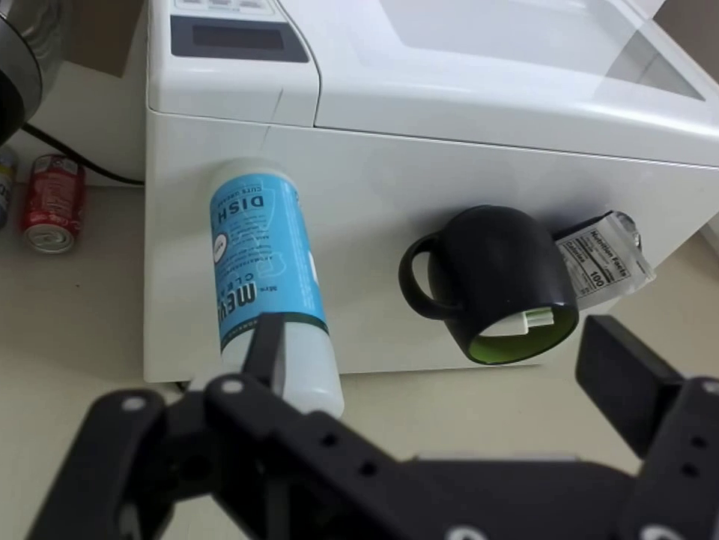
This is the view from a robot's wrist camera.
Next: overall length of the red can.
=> 12.6 cm
